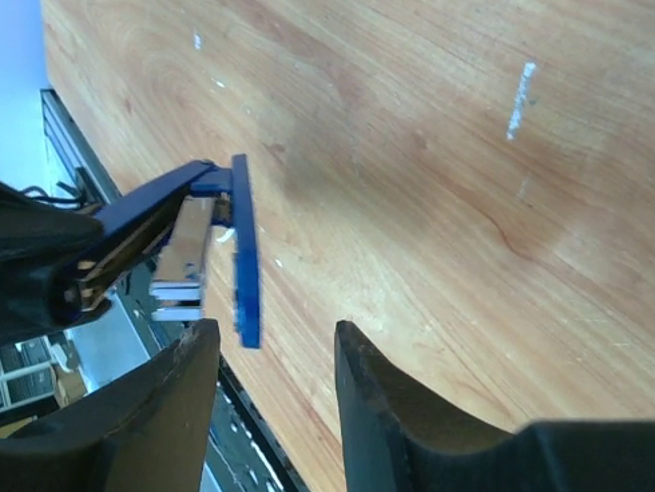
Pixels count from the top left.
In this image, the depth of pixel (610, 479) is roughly 3 centimetres.
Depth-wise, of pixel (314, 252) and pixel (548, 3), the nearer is pixel (548, 3).
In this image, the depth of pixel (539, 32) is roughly 17 centimetres.
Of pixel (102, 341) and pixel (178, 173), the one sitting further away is pixel (102, 341).
